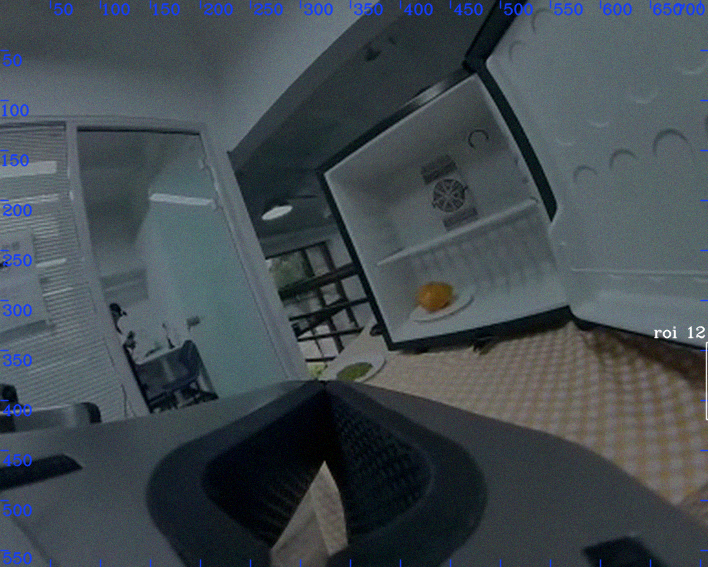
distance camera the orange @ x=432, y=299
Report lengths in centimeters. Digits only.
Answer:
64
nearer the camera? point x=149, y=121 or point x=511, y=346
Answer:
point x=511, y=346
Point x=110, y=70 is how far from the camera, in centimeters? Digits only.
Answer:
120
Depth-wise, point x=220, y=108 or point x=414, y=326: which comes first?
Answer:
point x=414, y=326
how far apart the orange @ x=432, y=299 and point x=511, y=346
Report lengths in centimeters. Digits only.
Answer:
21
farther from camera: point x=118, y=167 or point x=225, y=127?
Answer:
point x=225, y=127
